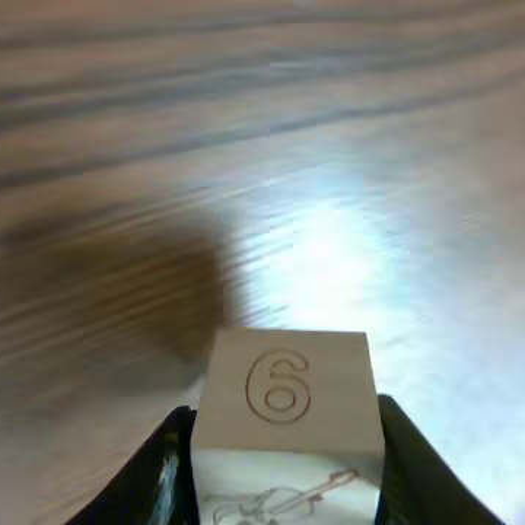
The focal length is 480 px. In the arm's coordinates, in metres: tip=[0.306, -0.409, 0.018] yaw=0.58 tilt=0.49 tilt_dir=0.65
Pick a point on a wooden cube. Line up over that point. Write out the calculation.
Wooden cube: pixel (285, 401)
Where the gripper would land: (216, 363)
Gap right in the image ~ -0.005 m (measured parallel to the ground, though from here the point appears right of the landing spot)
Gap up in the image ~ 0.020 m (measured parallel to the ground, though from here the point appears below the landing spot)
Image right, in the arm's axes = (cos(yaw), sin(yaw)) = (cos(0.58), sin(0.58)) = (0.836, 0.548)
Image up, in the arm's axes = (-sin(yaw), cos(yaw)) = (-0.548, 0.836)
Move = gap right * image right + gap up * image up = -0.005 * (0.836, 0.548) + 0.020 * (-0.548, 0.836) = (-0.015, 0.014) m
Target = tip + move = (0.306, -0.409) + (-0.015, 0.014) = (0.291, -0.395) m
Distance to move = sqrt((-0.015)**2 + 0.014**2) = 0.021 m
Already lined up (within 0.02 m)? 0.021 >= 0.02, so no
